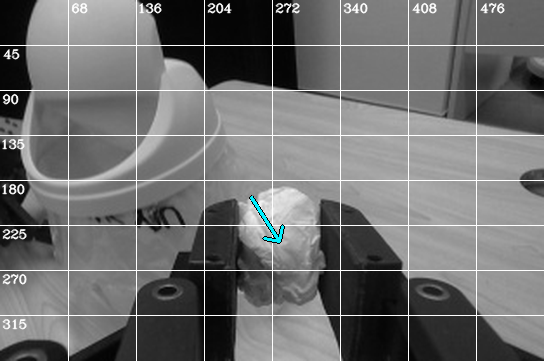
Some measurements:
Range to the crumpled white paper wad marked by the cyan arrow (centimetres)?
roughly 9.2 cm
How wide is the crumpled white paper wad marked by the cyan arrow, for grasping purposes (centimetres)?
roughly 1.9 cm
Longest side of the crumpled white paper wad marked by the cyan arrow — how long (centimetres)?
roughly 3.2 cm
